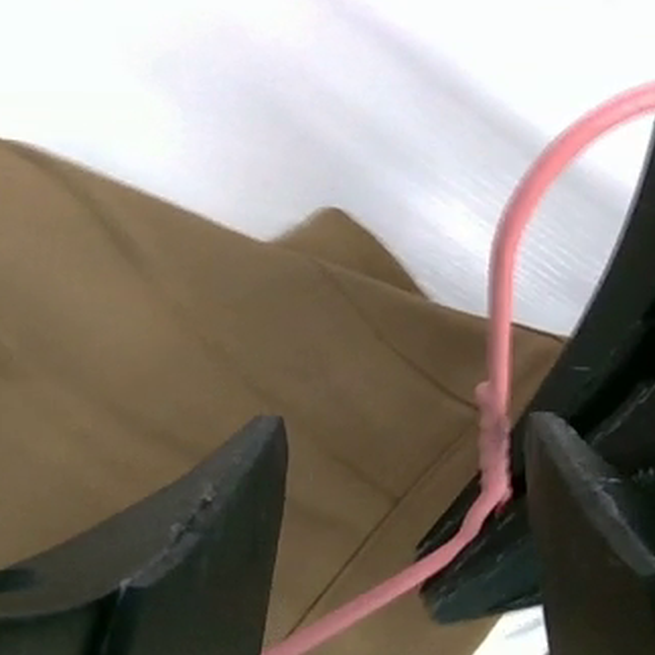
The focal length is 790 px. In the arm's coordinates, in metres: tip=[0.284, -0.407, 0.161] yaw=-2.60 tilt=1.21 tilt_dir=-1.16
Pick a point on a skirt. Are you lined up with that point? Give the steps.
Skirt: at (65, 315)
Spot straight below the gripper: (274, 497)
Offset right in the image ≈ -0.072 m
Offset up in the image ≈ 0.051 m
Image right, in the arm's axes = (cos(yaw), sin(yaw)) = (cos(-2.60), sin(-2.60)) = (-0.857, -0.516)
Image up, in the arm's axes = (-sin(yaw), cos(yaw)) = (0.516, -0.857)
Move = offset right · image right + offset up · image up = -0.072 · (-0.857, -0.516) + 0.051 · (0.516, -0.857) = (0.088, -0.007) m
Target = tip + move = (0.284, -0.407) + (0.088, -0.007) = (0.372, -0.414) m
Length of the move = √(0.088² + (-0.007)²) = 0.088 m
Lined up (within 0.02 m)? 0.088 ≥ 0.02, so no
